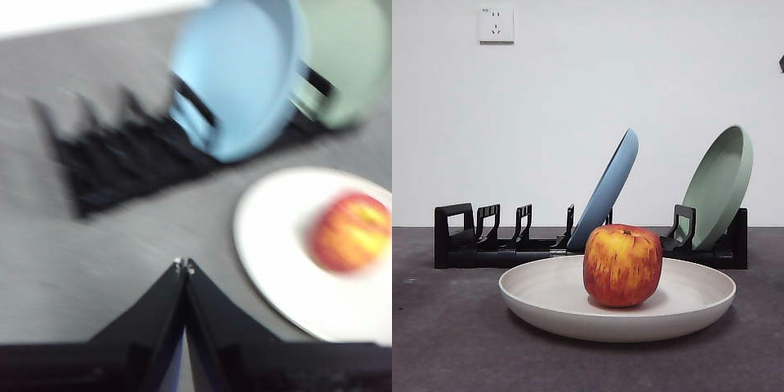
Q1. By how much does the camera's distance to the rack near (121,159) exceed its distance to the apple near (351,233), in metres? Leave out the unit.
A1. 0.108

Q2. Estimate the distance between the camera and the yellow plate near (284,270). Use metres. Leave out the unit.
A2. 0.365

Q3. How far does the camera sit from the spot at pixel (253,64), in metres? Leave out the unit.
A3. 0.434

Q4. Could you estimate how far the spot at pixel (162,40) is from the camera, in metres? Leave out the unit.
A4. 0.700

